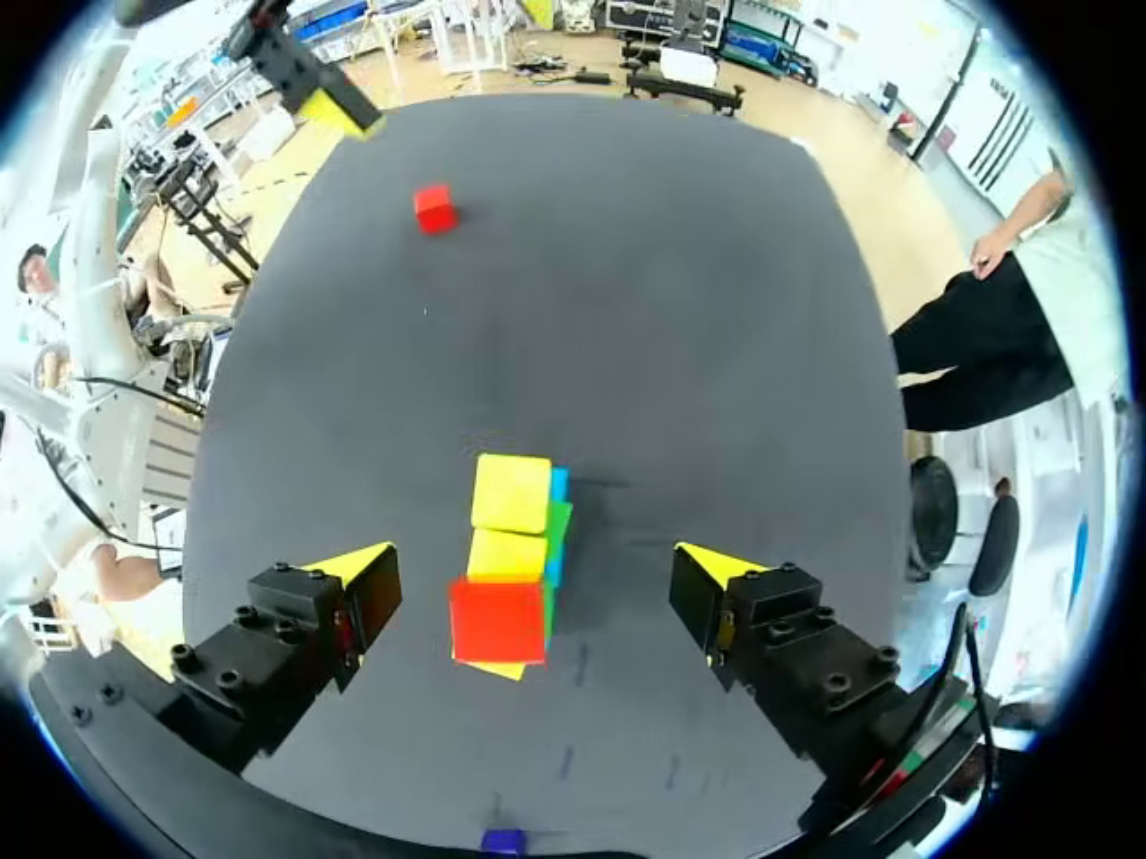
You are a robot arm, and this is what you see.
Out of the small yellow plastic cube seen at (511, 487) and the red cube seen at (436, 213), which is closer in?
The small yellow plastic cube, by the look of it.

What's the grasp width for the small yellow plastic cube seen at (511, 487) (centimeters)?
My estimate is 3.1 cm.

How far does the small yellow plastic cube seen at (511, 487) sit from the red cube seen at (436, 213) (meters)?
Looks like 0.256 m.

